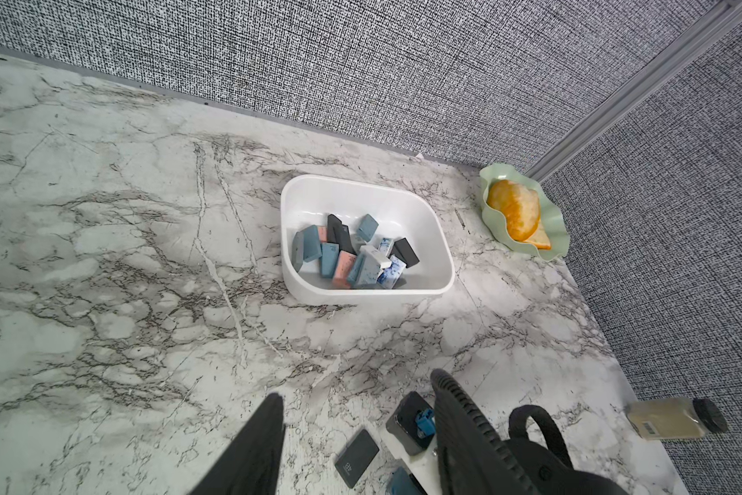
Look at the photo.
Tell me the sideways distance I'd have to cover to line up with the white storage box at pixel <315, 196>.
left by 54 millimetres
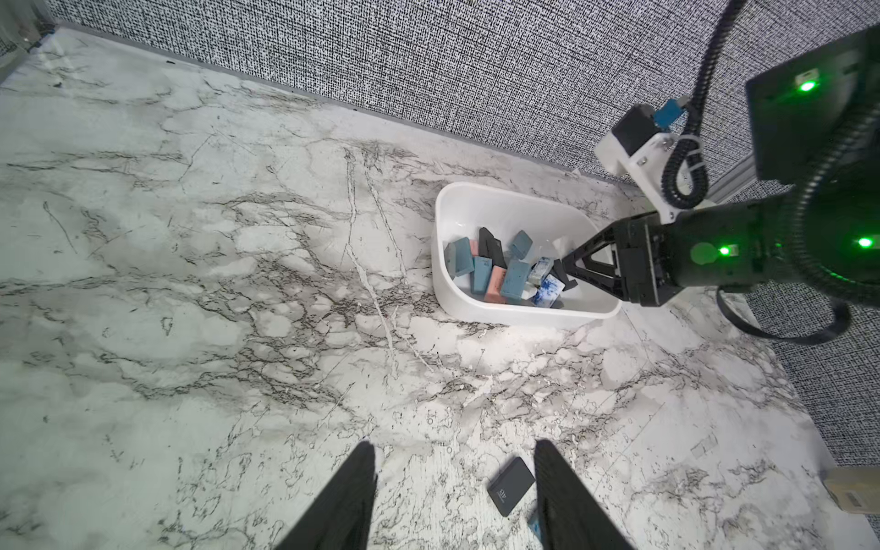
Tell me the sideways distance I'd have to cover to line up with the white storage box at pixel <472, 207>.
right by 31 millimetres
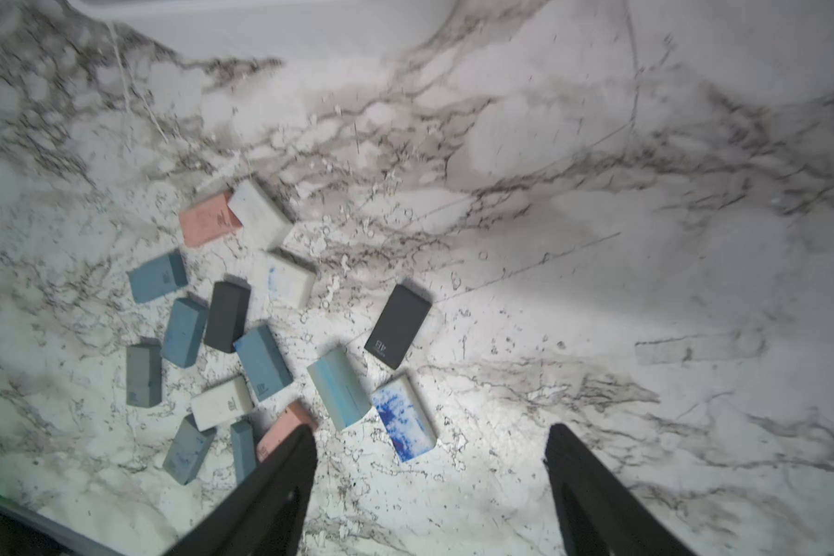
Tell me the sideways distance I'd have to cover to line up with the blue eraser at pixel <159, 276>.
left by 212 millimetres
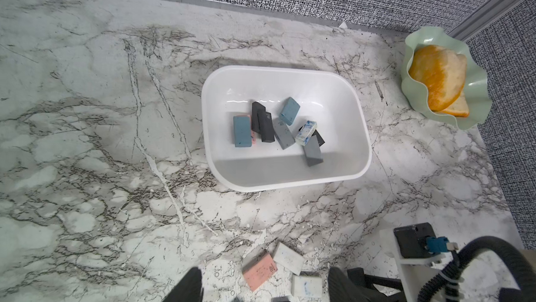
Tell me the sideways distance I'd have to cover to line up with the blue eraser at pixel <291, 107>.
right by 51 millimetres
